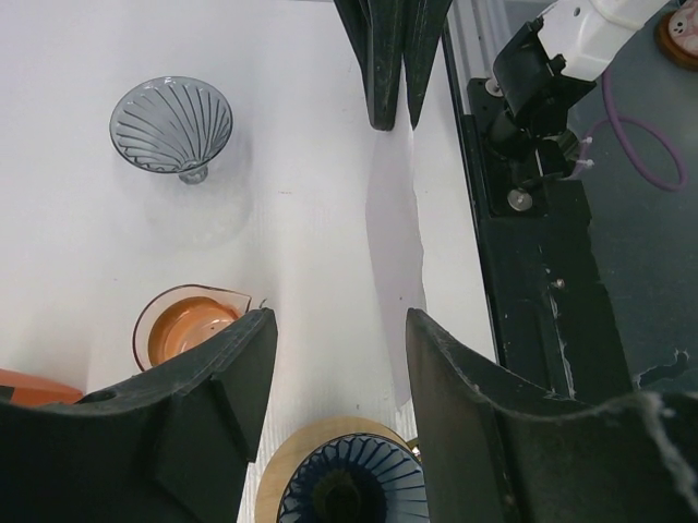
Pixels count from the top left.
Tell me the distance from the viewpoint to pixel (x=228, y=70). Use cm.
Maybe 52.3 cm.
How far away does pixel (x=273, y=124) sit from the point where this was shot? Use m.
It's about 0.501 m away.
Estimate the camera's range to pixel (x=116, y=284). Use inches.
Estimated at 16.5 in.
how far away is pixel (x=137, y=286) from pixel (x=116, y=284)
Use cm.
They're about 2.1 cm apart.
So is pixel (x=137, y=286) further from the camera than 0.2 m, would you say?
yes
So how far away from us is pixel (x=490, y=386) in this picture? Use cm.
Depth: 7.9 cm.
